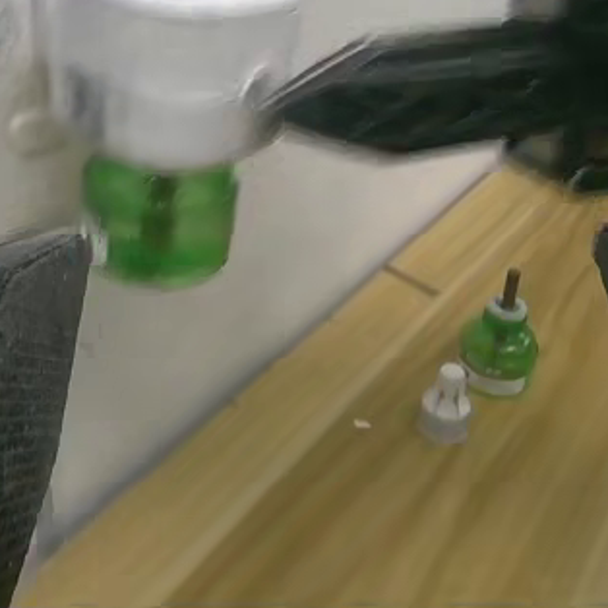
Question: Find the distance between the white cap at x=446, y=405 and the camera. Answer in mm. Don't use digits.
Answer: three hundred eighty-five millimetres

Question: Quick one: is the white cap at x=446, y=405 under 50 millimetres wide?
Answer: yes

Question: The white cap at x=446, y=405 — how long is it in mm? Don't use digits.
Answer: forty-one millimetres

